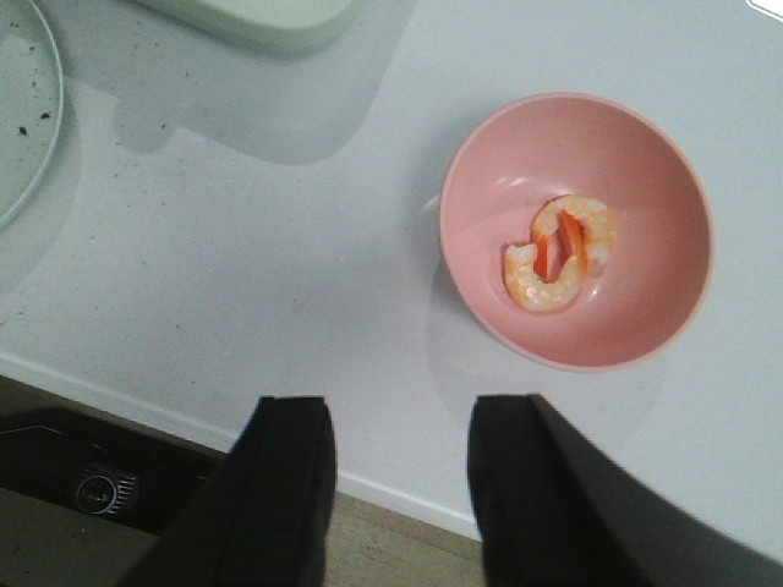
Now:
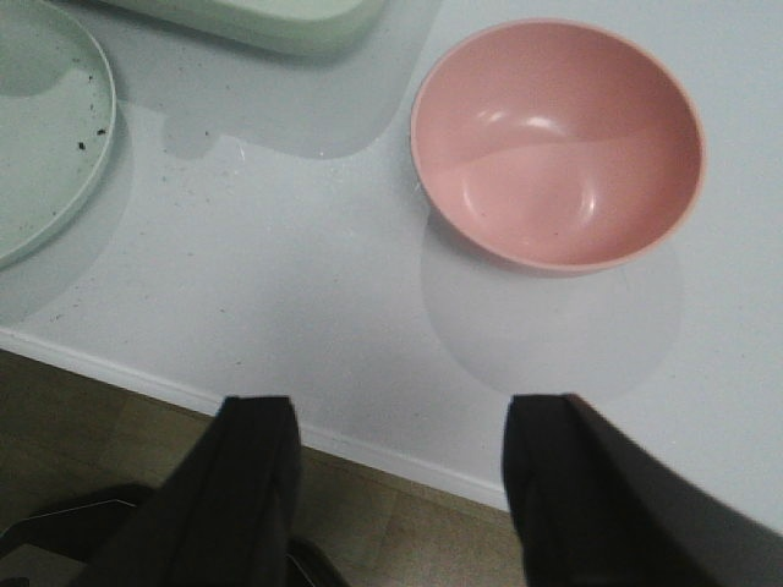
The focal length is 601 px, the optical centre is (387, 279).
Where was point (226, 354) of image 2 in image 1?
[182, 371]
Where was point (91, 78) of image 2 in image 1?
[32, 50]
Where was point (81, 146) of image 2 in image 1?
[22, 131]
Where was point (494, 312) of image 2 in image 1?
[450, 340]
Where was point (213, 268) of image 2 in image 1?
[169, 279]
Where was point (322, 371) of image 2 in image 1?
[279, 392]
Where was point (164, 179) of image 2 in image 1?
[116, 175]
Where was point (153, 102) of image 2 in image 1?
[103, 83]
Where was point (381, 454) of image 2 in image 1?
hidden
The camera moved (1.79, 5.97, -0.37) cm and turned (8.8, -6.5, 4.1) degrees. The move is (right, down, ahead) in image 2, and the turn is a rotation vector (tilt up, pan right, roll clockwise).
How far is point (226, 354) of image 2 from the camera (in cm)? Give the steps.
Same point in image 1: (182, 371)
Lens distortion: small
Corrected for the turn = (182, 371) rotated by (-8.8, 6.5, -4.1) degrees = (260, 476)
Shift in y = 476 - 354 = 122 px
Pixels from centre = 476 - 279 = 197 px
Depth = (focal length × move down - pixels from centre × move ahead) / shift = (601 × 5.97 - 197 × (-0.37)) / 122 = (3587.97 - (-72.89)) / 122 = 3660.86 / 122 = 30.0 cm
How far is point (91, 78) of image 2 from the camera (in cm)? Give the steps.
Same point in image 1: (32, 50)
Lens distortion: small
Corrected for the turn = (32, 50) rotated by (-8.8, 6.5, -4.1) degrees = (120, 181)
Shift in y = 181 - 78 = 103 px
Pixels from centre = 181 - 279 = -98 px
Depth = (focal length × move down - pixels from centre × move ahead) / shift = (601 × 5.97 - (-98) × (-0.37)) / 103 = (3587.97 - 36.26) / 103 = 3551.71 / 103 = 34.5 cm
